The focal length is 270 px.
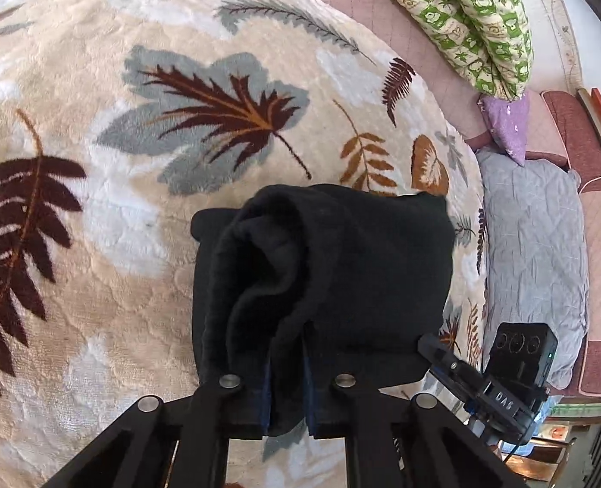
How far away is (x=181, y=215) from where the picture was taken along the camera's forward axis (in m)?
0.131

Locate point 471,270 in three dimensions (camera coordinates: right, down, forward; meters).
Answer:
(0.339, 0.046, 0.444)

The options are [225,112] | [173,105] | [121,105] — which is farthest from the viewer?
[225,112]

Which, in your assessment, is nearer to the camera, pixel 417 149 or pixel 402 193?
pixel 402 193

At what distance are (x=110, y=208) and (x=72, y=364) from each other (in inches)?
3.15

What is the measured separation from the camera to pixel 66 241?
0.088 meters

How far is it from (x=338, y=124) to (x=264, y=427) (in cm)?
24.4

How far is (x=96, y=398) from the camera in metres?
0.084

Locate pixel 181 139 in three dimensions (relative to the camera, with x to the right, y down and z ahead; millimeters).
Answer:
(-69, -63, 137)

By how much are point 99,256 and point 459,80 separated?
0.635 metres

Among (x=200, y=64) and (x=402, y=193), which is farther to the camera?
(x=402, y=193)

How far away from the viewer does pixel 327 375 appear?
0.257 ft

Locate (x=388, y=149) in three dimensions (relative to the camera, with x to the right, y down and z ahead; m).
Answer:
(0.104, -0.111, 0.287)

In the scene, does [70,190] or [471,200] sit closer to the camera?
[70,190]

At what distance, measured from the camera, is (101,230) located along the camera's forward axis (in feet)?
0.333

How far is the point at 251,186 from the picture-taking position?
0.163 metres

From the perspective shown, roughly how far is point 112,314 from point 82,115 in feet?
0.360

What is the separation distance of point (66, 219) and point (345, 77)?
29.5cm

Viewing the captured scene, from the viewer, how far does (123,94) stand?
113mm

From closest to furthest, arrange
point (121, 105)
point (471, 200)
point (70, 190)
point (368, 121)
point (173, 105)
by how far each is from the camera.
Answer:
1. point (70, 190)
2. point (121, 105)
3. point (173, 105)
4. point (368, 121)
5. point (471, 200)

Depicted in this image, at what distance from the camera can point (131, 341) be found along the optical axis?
0.104 metres

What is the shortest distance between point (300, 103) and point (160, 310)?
0.192m

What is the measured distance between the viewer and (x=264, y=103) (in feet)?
0.595
